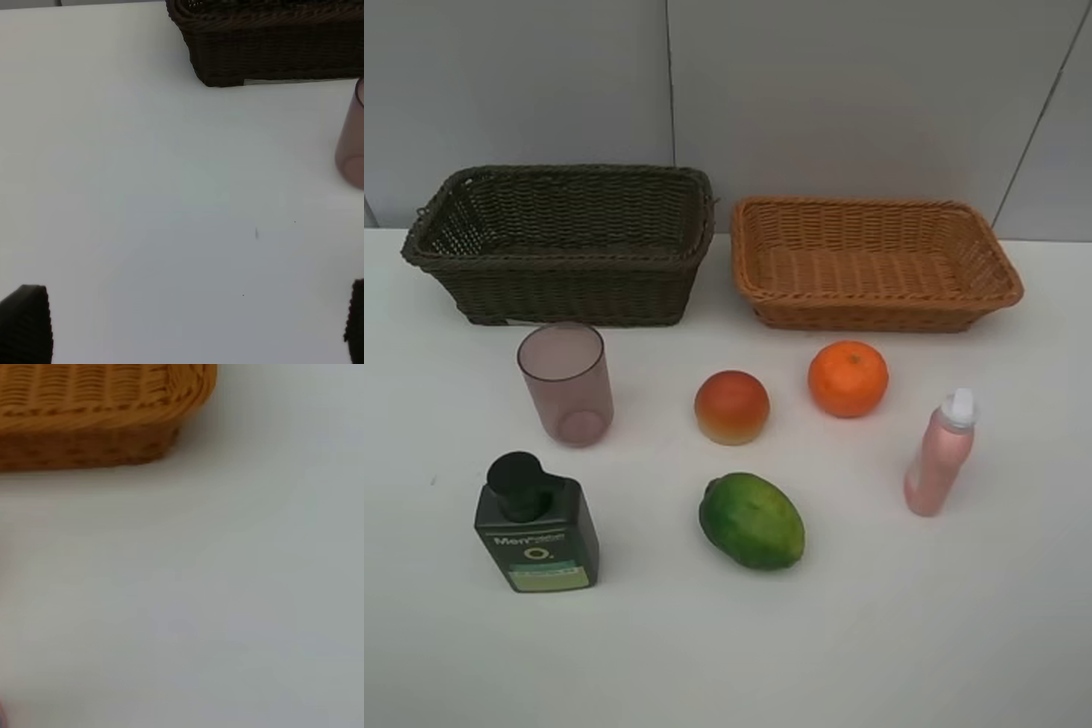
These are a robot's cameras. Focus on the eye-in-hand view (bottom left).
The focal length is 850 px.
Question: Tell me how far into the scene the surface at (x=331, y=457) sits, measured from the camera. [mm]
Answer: roughly 533 mm

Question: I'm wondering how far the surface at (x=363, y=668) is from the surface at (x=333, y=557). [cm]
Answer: roughly 7 cm

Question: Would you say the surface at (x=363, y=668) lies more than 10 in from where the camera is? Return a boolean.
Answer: true

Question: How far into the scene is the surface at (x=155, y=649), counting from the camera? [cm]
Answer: roughly 45 cm

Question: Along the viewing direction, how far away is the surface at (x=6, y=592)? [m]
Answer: roughly 0.48 m

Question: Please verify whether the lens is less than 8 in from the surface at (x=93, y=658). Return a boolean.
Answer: false

